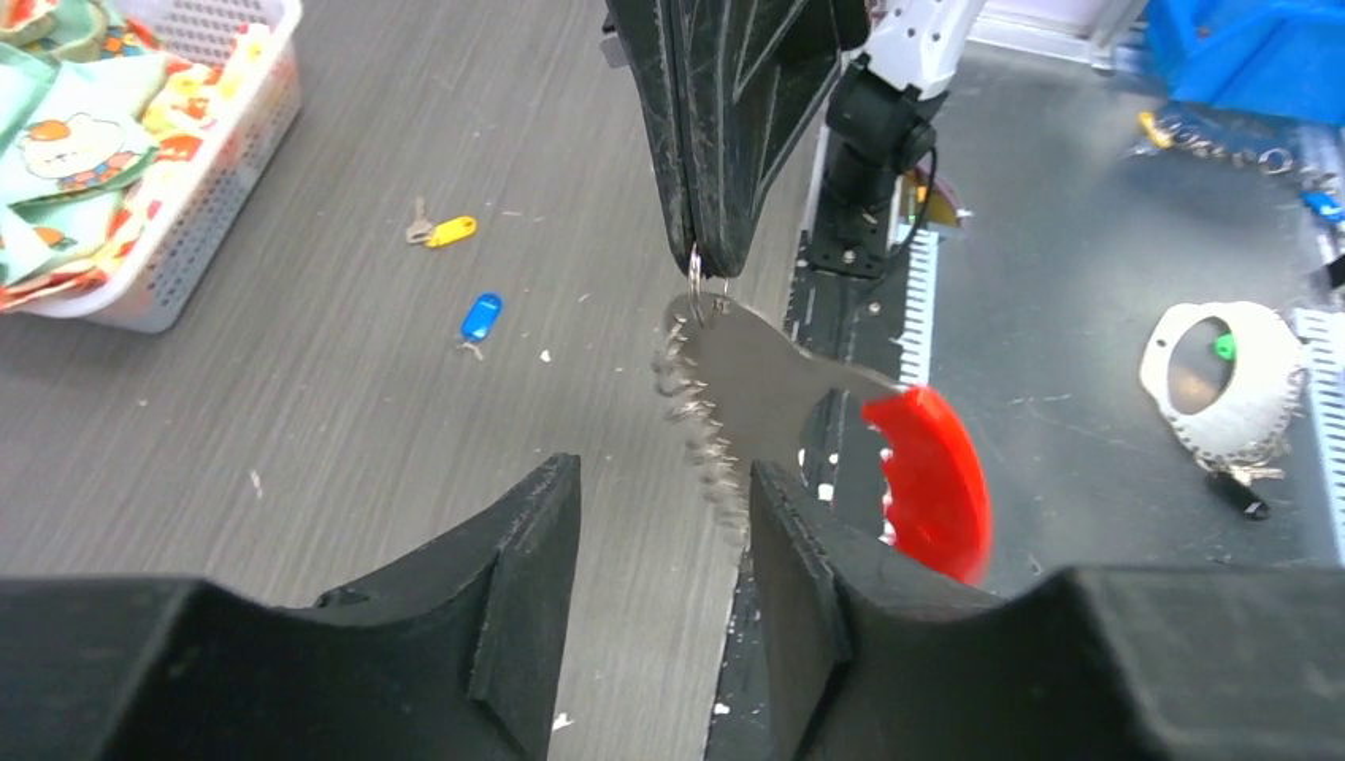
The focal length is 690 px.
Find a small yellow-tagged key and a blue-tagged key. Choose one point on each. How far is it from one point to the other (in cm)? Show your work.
Small yellow-tagged key: pixel (455, 230), depth ~ 62.3 cm
Blue-tagged key: pixel (478, 321), depth ~ 58.4 cm
Difference across the image ~ 9.2 cm
Depth difference = 62.3 - 58.4 = 3.9 cm
Total distance = sqrt(difference across the image**2 + depth difference**2) = sqrt(9.2**2 + 3.9**2) = 10.0 cm
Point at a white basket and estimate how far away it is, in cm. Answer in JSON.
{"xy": [137, 305], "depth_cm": 51.1}
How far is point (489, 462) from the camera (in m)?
0.538
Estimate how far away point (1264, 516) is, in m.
0.543
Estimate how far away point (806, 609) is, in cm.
8.1
